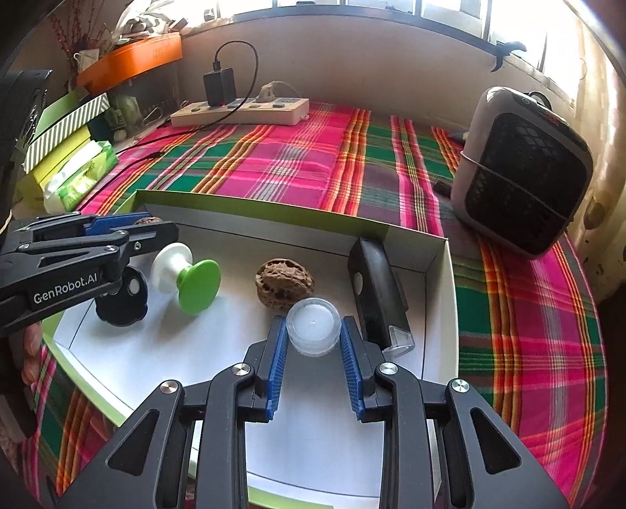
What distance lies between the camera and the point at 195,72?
1.244 ft

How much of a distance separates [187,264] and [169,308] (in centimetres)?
3.5

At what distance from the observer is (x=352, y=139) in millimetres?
279

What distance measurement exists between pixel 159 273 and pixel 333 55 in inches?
18.07

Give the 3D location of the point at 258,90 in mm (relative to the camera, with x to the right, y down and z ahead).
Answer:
(-113, -362, 408)

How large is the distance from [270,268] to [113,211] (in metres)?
0.226

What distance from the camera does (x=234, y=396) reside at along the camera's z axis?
0.203 ft

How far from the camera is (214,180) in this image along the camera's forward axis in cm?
21.8

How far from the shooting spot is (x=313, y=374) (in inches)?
4.48

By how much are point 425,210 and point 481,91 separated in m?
0.355

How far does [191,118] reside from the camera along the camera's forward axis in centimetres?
32.7

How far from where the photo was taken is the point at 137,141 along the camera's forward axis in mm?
332

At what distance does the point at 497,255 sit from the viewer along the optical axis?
0.164 m

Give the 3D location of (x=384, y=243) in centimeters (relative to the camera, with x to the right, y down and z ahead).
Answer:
(4.3, -1.1, 13.9)

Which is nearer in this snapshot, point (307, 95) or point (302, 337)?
point (302, 337)

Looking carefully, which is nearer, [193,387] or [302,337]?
[193,387]

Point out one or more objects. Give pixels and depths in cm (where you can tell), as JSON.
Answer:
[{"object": "black round disc", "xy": [123, 300], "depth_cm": 11.5}, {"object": "grey heater", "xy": [524, 176]}, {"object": "small clear round jar", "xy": [313, 326]}, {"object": "tray", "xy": [150, 356], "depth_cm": 11.3}]

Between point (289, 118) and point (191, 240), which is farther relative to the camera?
point (289, 118)
